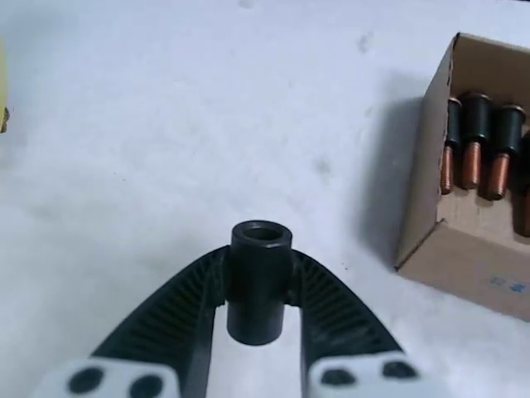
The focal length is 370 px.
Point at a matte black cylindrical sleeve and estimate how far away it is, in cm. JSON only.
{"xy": [258, 267], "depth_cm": 11.5}
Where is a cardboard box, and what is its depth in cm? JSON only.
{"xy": [460, 246], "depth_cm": 15.8}
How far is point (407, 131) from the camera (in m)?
0.252
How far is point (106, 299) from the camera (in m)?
0.182
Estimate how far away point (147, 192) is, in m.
0.216
